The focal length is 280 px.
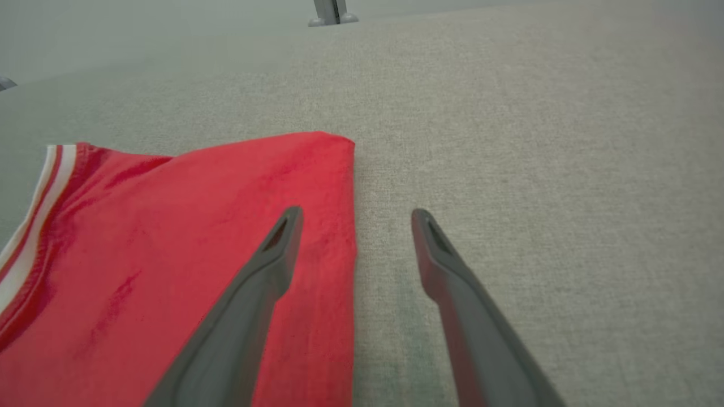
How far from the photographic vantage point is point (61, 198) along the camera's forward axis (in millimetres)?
174

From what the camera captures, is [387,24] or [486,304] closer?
[486,304]

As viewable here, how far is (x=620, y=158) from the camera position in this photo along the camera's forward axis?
0.582 feet

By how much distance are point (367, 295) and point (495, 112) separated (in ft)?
0.542

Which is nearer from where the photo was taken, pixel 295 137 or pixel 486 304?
pixel 486 304

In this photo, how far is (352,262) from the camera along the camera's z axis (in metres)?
0.152

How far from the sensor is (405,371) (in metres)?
0.136

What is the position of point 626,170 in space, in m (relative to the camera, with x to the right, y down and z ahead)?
(0.173, -0.019, 0.173)

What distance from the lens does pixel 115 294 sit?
0.498ft

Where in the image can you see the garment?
(169,265)

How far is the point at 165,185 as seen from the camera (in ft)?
0.595

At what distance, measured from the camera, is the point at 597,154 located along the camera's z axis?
0.181 meters

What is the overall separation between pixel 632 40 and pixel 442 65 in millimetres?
186

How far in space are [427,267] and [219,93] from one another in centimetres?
27.6

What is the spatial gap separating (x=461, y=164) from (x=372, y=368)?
0.444 feet

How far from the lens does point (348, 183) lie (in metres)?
0.173

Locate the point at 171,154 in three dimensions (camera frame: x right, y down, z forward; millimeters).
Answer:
(-160, -39, 231)

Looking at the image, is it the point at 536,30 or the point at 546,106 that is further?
the point at 536,30
